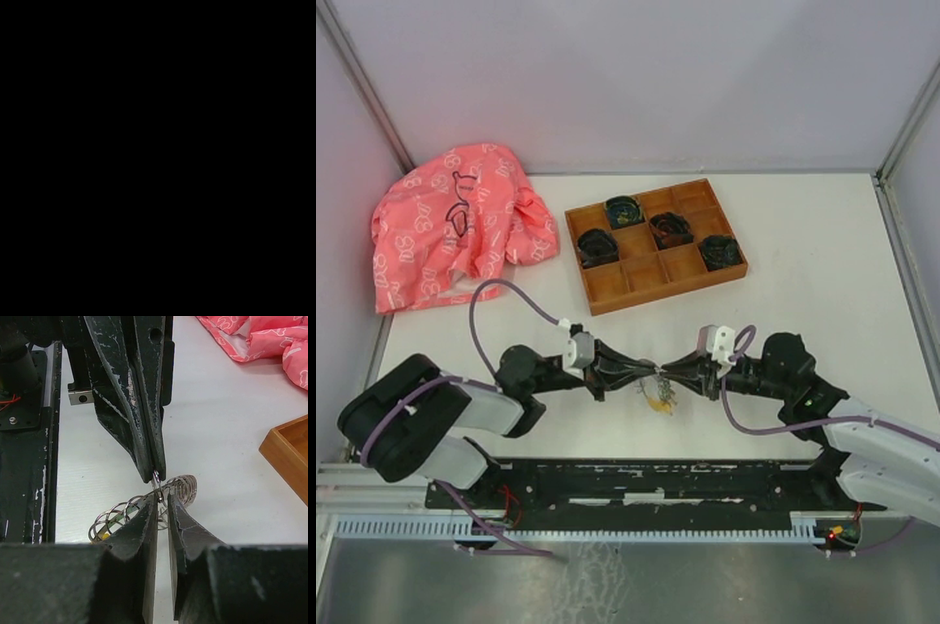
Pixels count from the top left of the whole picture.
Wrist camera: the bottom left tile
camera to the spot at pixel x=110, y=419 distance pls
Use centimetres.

In camera coordinates, the spot at pixel x=110, y=419 has a depth of 18.1 cm.

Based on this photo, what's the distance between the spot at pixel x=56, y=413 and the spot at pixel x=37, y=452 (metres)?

The estimated distance from the spot at pixel x=37, y=452 to the spot at pixel x=56, y=413 is 0.079 m.

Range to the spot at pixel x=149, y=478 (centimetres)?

Relative to the camera, the spot at pixel x=149, y=478 sits at a depth of 13.9 cm.

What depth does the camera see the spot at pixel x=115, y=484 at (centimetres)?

The estimated depth of the spot at pixel x=115, y=484 from the camera is 33.2 cm.

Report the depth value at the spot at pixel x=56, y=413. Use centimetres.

The spot at pixel x=56, y=413 has a depth from the camera of 39.9 cm.

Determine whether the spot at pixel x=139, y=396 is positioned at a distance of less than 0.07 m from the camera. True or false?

false

